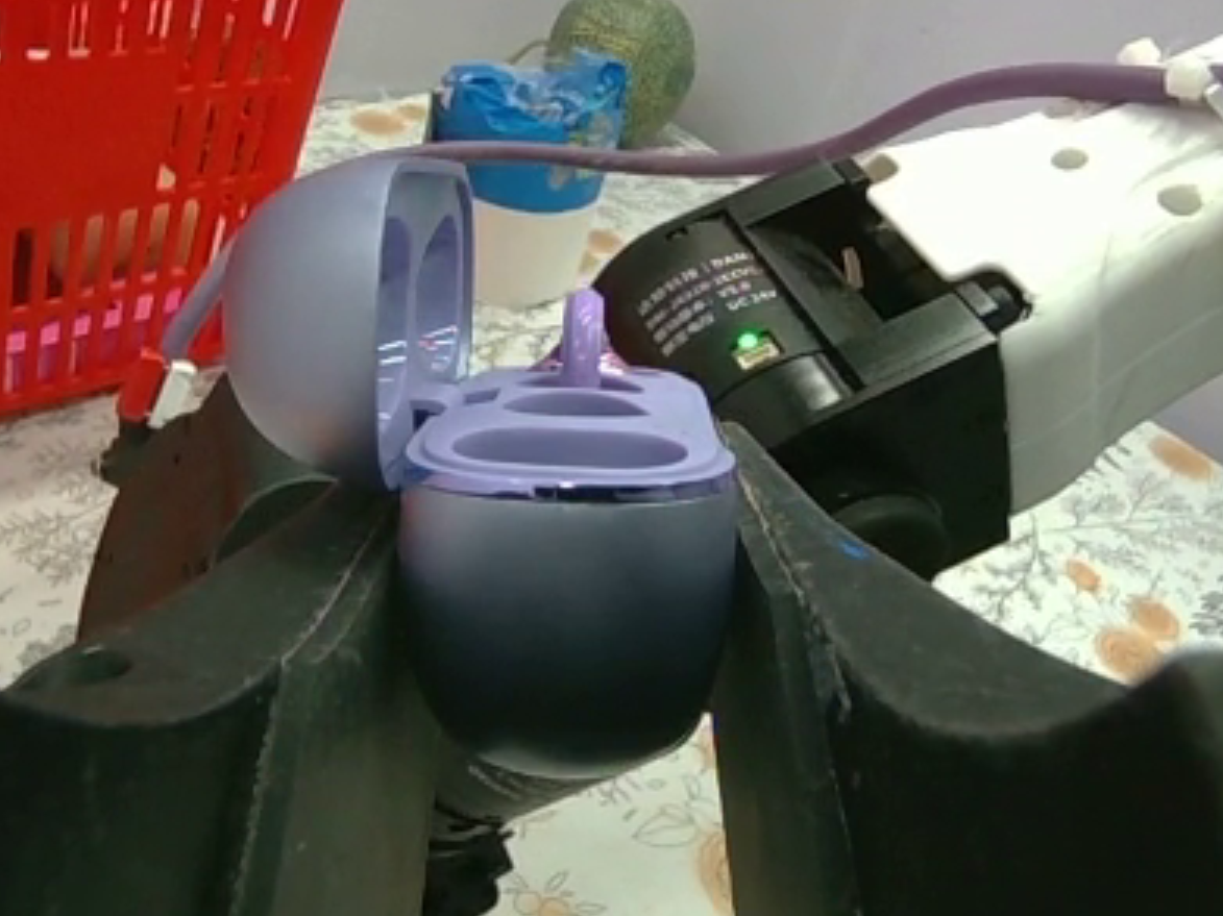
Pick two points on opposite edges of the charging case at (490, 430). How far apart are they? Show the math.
True span ≈ 5.2 cm
Edge pixels: (325, 169), (682, 735)
Span in the image = √((682 − 325)² + (735 − 169)²) = 669 px
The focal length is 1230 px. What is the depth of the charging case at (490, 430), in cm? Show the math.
Depth = focal length × true span / span in the image = 1230 × 5.2 / 669 = 9.6 cm
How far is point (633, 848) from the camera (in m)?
0.448
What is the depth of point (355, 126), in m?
0.898
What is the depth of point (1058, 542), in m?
0.669
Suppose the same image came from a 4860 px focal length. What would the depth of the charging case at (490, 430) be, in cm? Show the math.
Depth = focal length × true span / span in the image = 4860 × 5.2 / 669 = 37.8 cm
